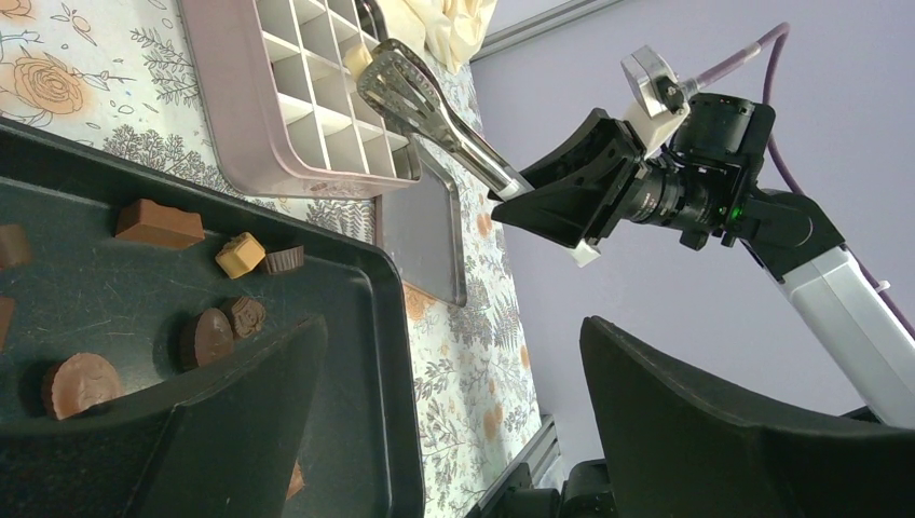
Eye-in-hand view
How far is the black tray at column 106, row 291 from my fingertips (inches)? Answer in JSON.
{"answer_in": 7.1}
How far is the mottled metal tray at column 421, row 240 from my fingertips (inches)? Answer in JSON.
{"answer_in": 15.1}
